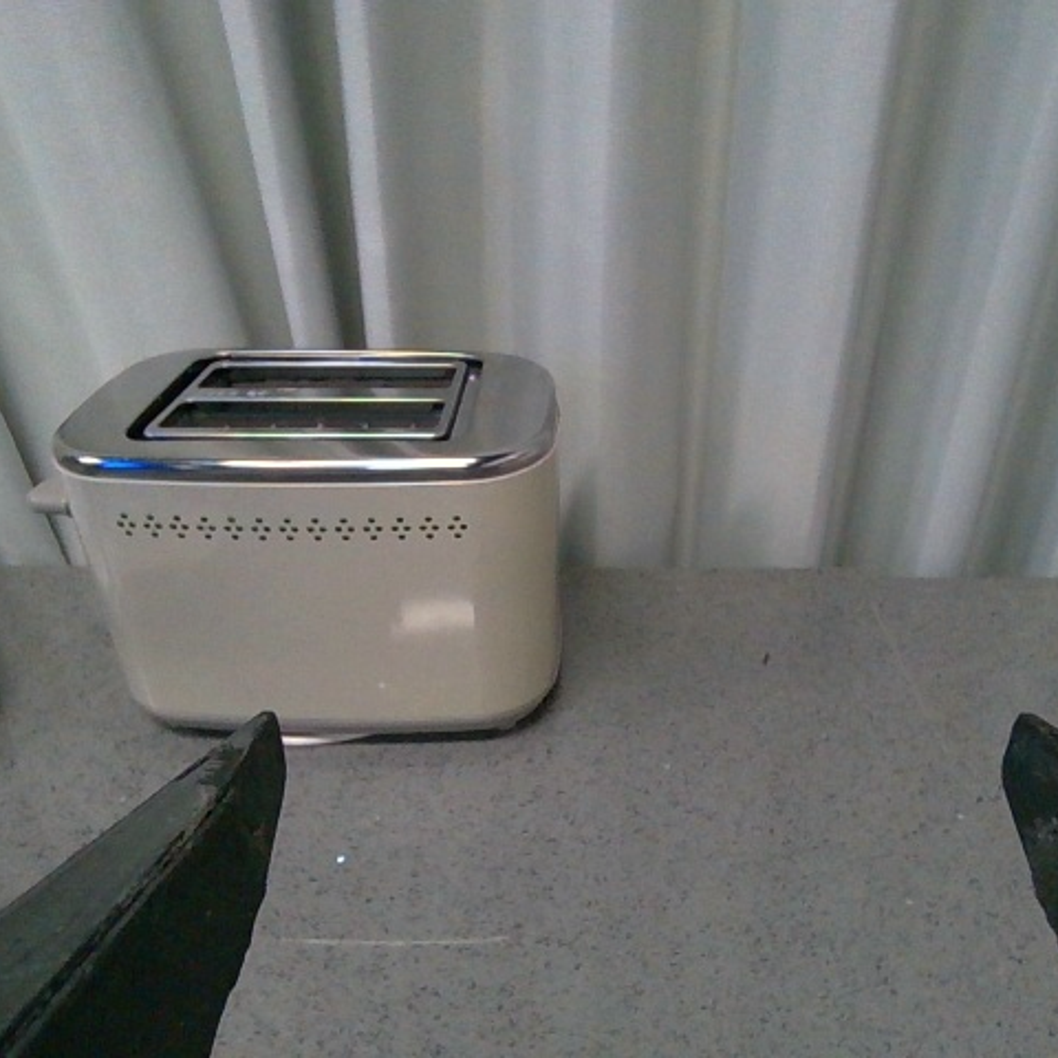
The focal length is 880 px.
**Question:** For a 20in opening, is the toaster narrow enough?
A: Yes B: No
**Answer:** A: Yes

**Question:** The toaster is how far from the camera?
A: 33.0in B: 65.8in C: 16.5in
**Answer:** C: 16.5in

